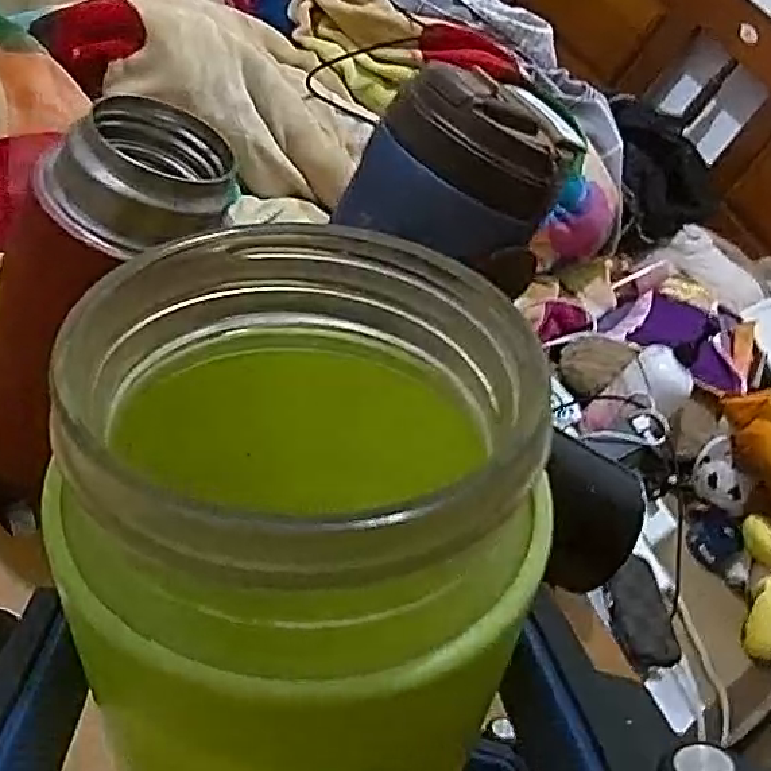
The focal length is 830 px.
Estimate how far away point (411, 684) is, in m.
0.085
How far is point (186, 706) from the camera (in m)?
0.089
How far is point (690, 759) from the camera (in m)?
0.071
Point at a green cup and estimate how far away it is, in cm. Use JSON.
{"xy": [276, 681], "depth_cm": 8.5}
